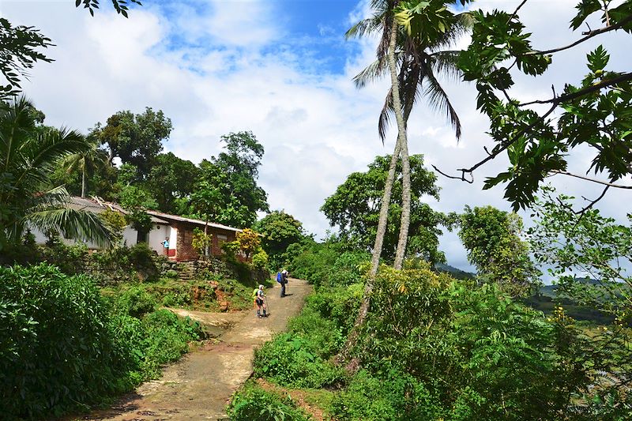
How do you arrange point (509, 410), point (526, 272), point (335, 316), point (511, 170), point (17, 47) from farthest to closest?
point (526, 272), point (335, 316), point (509, 410), point (17, 47), point (511, 170)

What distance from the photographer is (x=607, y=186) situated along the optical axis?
2387 millimetres

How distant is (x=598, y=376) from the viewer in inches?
146

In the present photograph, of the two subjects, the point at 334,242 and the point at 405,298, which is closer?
the point at 405,298

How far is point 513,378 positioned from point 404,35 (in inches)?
511

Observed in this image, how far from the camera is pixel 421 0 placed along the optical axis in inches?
98.0

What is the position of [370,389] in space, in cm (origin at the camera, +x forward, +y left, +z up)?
(868, -103, -336)

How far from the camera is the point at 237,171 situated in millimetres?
40812

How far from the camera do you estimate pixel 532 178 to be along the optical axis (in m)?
2.52

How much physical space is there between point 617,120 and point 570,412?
3068 mm

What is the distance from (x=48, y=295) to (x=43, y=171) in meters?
6.18

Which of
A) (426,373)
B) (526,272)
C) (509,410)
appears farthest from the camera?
(526,272)

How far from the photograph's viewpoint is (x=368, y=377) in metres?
9.28

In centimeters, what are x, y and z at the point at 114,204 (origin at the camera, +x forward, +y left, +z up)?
(2678, 1171, 32)

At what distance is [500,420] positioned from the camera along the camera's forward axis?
489 centimetres

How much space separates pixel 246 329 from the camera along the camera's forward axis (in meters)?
16.4

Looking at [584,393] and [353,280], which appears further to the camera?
[353,280]

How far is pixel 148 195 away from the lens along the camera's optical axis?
3334cm

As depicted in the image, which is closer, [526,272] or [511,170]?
[511,170]

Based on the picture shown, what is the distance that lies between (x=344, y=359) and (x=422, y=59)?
9953mm

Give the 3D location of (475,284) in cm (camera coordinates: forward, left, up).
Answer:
(923, -320, -148)

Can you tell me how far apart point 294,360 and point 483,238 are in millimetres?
21947

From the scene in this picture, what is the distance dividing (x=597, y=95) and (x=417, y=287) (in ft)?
24.4
